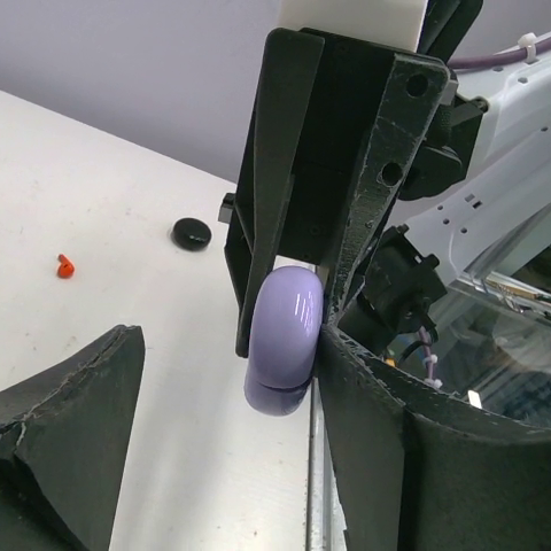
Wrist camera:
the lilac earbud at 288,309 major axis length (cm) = 4.8
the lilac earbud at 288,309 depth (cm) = 13.8
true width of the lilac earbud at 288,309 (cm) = 2.0
